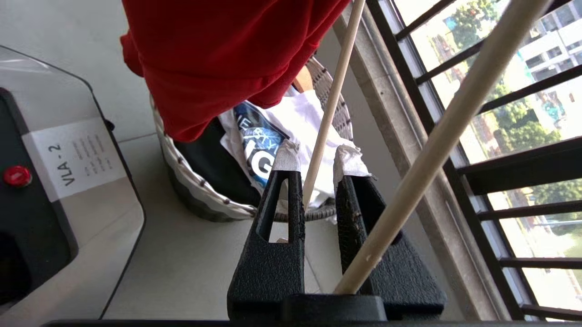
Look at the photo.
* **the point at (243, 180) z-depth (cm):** 46.0
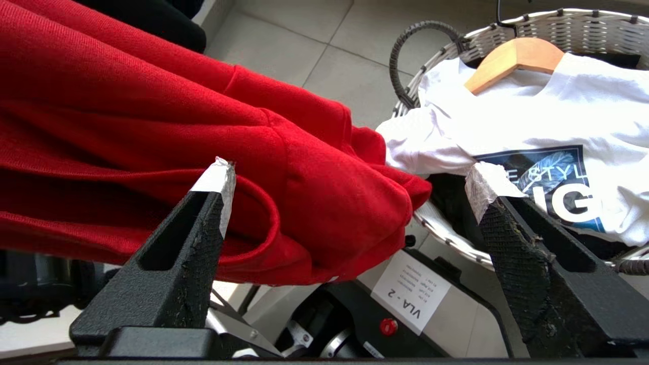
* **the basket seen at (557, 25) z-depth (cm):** 44.4
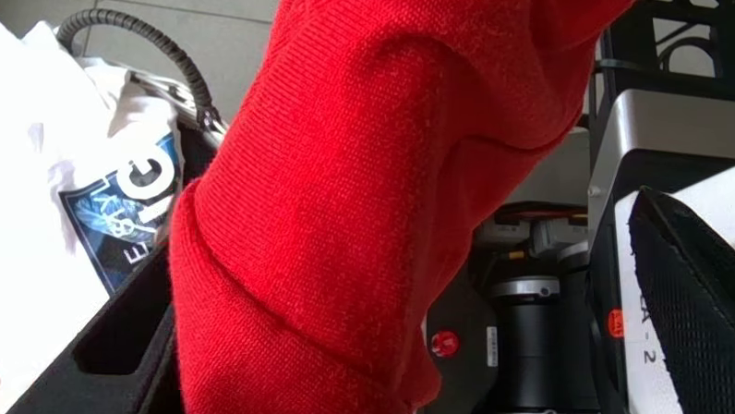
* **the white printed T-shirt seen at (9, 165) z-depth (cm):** 49.0
